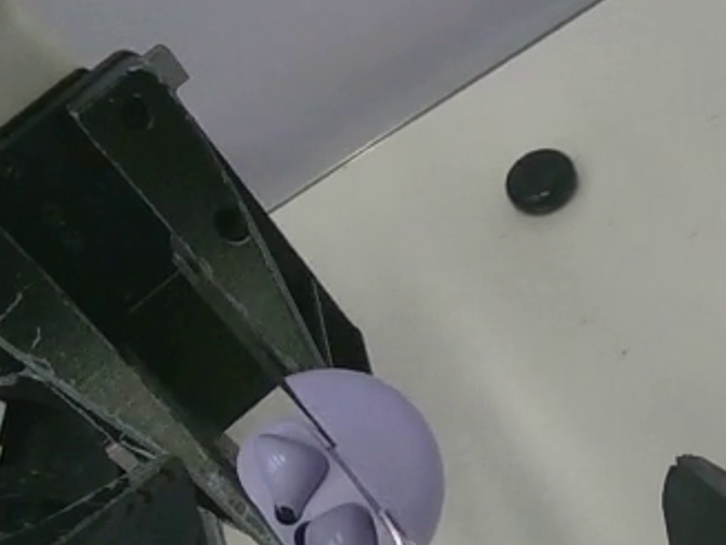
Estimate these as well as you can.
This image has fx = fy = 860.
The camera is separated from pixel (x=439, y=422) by 52.0 cm.
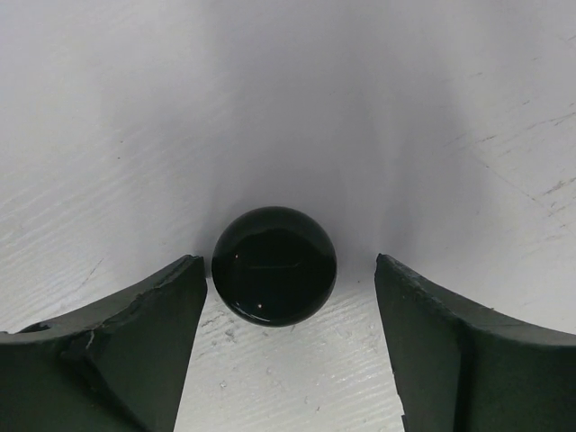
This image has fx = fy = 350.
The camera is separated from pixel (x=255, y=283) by 13.3 cm.
